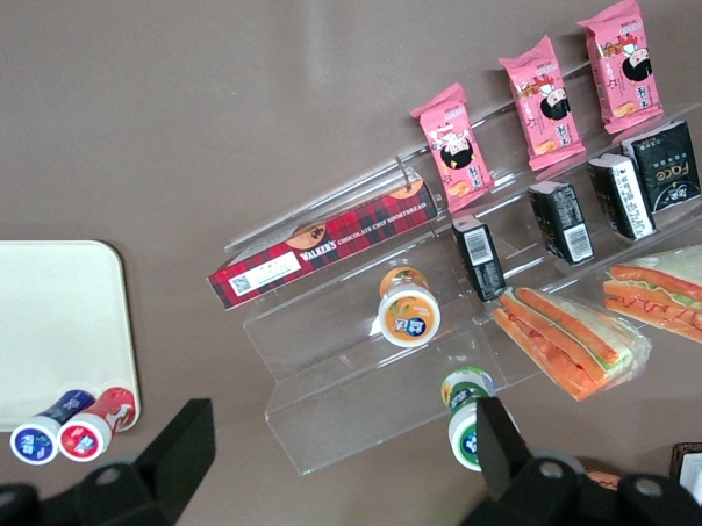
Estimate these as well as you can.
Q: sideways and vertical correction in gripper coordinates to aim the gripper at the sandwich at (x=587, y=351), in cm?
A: 16.2 centimeters to the right, 4.3 centimeters down
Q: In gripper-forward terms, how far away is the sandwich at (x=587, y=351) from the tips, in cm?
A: 16.5 centimeters
